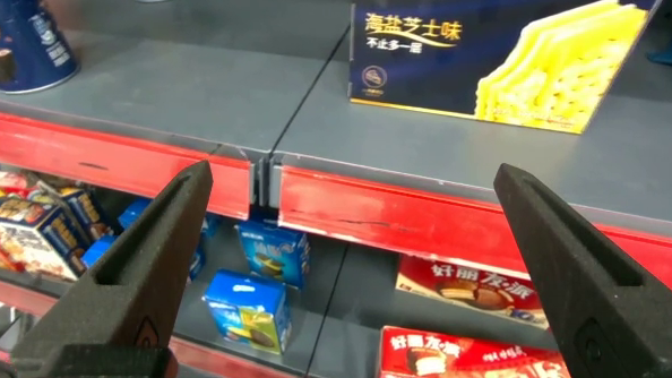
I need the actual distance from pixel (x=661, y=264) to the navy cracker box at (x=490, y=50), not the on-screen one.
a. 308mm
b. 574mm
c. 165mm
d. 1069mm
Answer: c
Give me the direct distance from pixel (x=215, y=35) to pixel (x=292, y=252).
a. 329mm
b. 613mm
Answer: a
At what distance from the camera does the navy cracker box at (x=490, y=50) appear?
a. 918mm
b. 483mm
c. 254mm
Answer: c
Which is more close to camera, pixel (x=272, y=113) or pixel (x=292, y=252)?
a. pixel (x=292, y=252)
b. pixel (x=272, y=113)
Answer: b
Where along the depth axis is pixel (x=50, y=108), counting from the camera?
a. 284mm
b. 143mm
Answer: a
